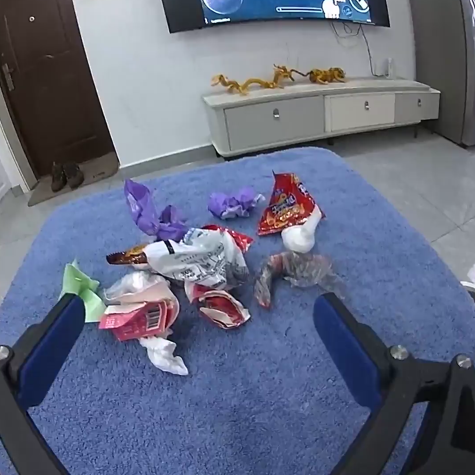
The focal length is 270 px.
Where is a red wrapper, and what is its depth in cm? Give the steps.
Location: (291, 205)
Opposite edges: (282, 230), (298, 177)
Span in pixels = √((298 - 282)² + (230 - 177)²) = 55 px
Real span ≈ 6.7 cm
Depth = focal length · real span / span in pixels = 270 · 6.7 / 55 = 32.9 cm
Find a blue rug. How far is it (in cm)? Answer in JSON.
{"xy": [264, 413], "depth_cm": 16.3}
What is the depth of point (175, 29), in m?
1.188
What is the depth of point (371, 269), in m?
0.246
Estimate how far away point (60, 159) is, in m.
2.129
